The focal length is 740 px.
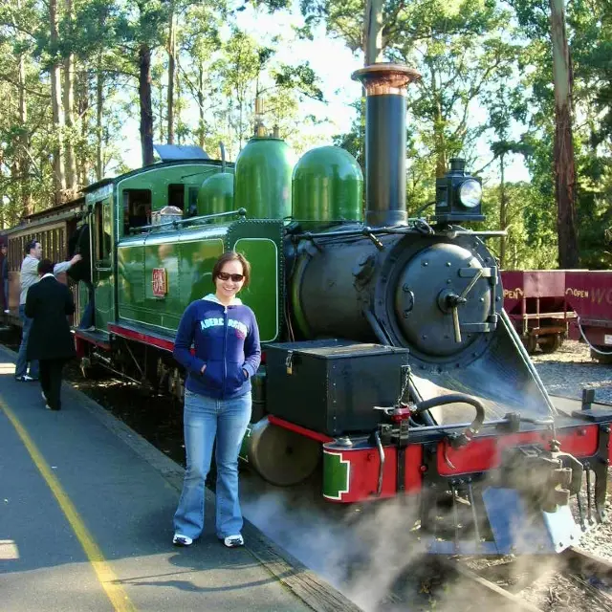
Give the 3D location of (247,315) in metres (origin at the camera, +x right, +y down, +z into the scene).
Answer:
(-0.33, 0.05, 4.21)

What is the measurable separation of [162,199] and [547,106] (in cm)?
2357

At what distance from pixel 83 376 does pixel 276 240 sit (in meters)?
6.69

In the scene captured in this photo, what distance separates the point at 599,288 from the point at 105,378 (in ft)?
26.4

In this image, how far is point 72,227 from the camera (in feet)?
36.8

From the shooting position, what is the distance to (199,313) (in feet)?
13.5

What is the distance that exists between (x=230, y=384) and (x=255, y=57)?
98.8ft

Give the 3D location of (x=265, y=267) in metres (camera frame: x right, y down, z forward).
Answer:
(-0.30, -0.28, 5.43)

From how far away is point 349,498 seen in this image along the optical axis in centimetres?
385

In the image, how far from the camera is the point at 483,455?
4.20 meters

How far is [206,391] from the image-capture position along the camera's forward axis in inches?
162

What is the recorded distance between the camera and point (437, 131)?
27859 mm

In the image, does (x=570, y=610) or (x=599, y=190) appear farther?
(x=599, y=190)

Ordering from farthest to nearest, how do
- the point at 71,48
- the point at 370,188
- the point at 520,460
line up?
the point at 71,48, the point at 370,188, the point at 520,460

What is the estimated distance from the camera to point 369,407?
4.14 m

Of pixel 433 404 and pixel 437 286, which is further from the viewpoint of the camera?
pixel 437 286

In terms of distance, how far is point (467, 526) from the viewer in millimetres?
4508

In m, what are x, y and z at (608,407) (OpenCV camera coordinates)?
(2.01, 0.68, 4.94)

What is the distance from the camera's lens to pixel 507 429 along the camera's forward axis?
4258 millimetres

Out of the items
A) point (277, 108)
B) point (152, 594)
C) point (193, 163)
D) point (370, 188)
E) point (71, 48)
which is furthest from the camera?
point (277, 108)

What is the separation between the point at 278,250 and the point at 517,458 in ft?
7.48

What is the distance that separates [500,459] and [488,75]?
2951 centimetres

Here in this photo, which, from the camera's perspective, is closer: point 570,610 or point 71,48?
point 570,610
